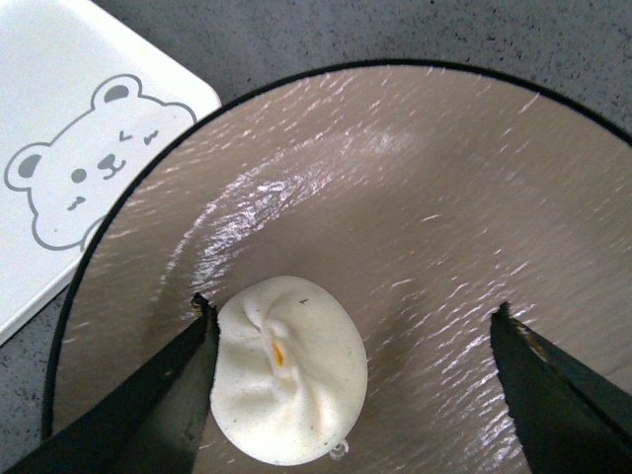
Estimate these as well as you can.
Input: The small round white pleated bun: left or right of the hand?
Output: left
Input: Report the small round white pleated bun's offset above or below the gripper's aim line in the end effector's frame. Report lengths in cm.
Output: down: 2.2
